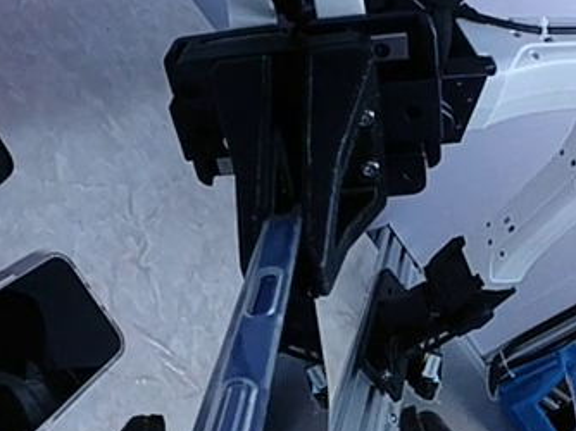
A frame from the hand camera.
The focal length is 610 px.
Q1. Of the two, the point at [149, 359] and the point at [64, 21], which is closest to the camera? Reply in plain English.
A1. The nearer one is the point at [149, 359].

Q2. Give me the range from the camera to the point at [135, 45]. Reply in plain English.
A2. It's 0.564 m away.

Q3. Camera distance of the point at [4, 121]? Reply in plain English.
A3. Depth: 0.376 m.

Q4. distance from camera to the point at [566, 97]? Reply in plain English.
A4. About 0.376 m.

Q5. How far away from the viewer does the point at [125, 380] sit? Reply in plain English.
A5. It's 0.359 m away.

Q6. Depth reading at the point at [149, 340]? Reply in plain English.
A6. Maybe 0.393 m.

